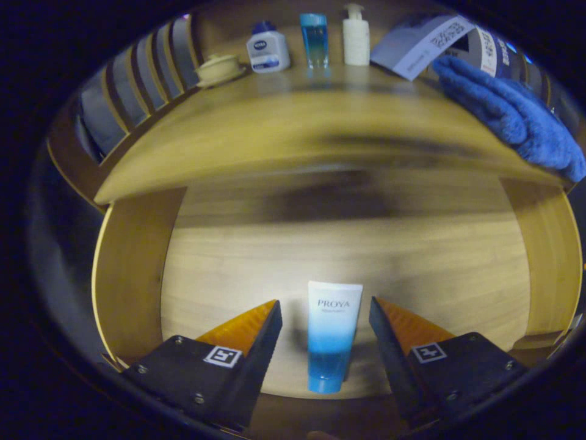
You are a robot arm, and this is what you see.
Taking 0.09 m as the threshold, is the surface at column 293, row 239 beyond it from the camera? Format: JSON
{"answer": true}
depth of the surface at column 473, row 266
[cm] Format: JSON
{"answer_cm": 14.8}
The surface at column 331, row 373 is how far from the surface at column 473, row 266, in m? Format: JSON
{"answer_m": 0.196}
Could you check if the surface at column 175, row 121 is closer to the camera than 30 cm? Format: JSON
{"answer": true}
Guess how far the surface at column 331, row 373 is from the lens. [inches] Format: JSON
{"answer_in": 4.4}
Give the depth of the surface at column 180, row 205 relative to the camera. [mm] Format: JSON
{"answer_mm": 256}
